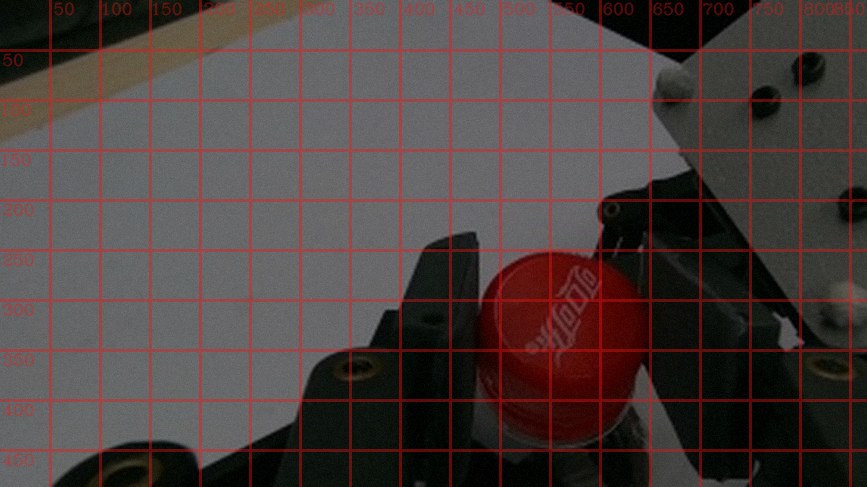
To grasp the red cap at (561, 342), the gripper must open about 3 centimeters.
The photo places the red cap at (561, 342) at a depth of 10 centimeters.
